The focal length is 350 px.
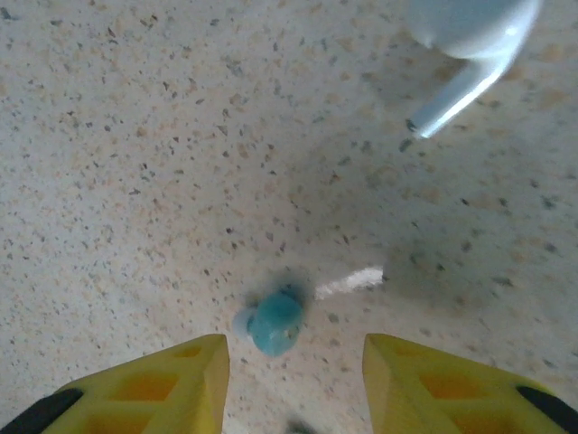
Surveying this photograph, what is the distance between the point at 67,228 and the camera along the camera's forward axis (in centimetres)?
14.5

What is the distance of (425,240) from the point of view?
93mm

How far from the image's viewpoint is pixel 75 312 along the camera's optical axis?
0.169m

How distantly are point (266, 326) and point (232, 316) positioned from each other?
0.028 metres

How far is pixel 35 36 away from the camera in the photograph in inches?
4.41

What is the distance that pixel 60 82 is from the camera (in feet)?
0.380

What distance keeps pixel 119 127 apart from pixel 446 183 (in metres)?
0.100

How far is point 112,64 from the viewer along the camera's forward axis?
106 mm

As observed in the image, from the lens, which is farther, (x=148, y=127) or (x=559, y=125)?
(x=148, y=127)

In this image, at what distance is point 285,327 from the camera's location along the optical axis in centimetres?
10.7

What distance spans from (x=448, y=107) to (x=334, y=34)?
0.031 meters

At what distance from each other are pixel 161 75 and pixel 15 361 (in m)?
0.215

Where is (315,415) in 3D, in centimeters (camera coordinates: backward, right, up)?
(-13.6, 1.0, -7.5)

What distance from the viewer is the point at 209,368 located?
7.5 cm

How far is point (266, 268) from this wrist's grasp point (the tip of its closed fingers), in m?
0.031

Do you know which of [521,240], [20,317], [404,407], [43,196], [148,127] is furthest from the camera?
[20,317]

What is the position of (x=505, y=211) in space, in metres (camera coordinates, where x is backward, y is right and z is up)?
(-0.083, 0.051, 0.002)

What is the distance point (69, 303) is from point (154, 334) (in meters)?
0.050

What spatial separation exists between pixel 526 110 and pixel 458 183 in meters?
0.020

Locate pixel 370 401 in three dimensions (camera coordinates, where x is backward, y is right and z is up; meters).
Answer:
(-0.086, 0.020, -0.044)

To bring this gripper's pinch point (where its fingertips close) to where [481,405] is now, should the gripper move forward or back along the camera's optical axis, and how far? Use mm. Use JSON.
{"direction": "back", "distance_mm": 36}

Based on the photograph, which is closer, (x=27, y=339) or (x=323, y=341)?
(x=323, y=341)

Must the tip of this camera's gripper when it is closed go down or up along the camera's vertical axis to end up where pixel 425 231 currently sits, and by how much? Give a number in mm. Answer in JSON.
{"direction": "up", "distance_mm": 32}

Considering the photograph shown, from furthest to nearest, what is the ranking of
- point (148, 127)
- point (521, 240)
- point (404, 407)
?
point (148, 127), point (521, 240), point (404, 407)

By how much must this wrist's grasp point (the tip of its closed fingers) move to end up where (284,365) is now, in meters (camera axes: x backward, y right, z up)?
(-0.038, -0.003, -0.019)

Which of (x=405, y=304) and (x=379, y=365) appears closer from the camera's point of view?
(x=379, y=365)

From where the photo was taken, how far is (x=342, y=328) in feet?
0.376
